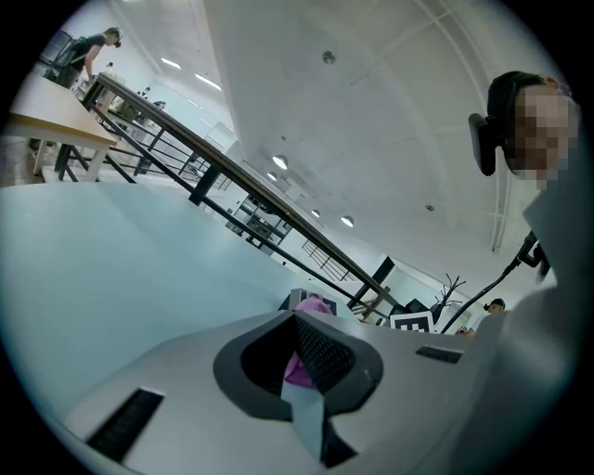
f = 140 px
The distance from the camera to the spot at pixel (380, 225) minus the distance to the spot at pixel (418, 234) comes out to 1.01 m.
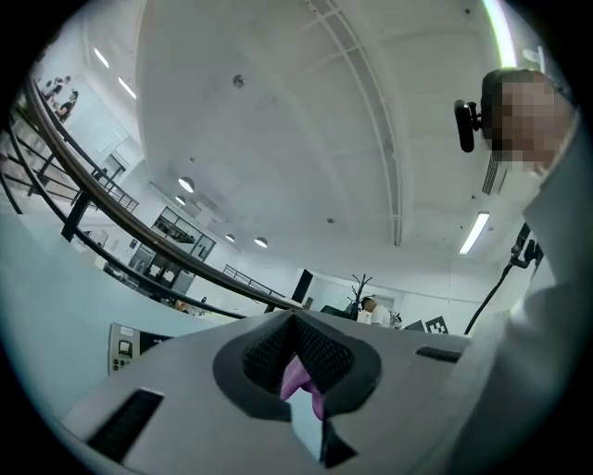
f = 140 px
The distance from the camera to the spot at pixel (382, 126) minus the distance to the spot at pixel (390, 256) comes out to -2.01 m.
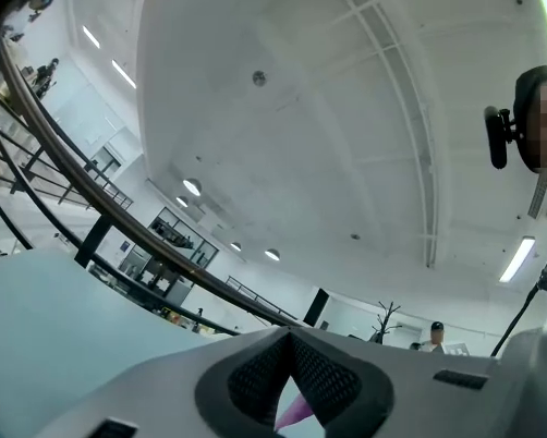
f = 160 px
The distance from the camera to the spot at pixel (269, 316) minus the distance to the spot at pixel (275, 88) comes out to -1.27 m.
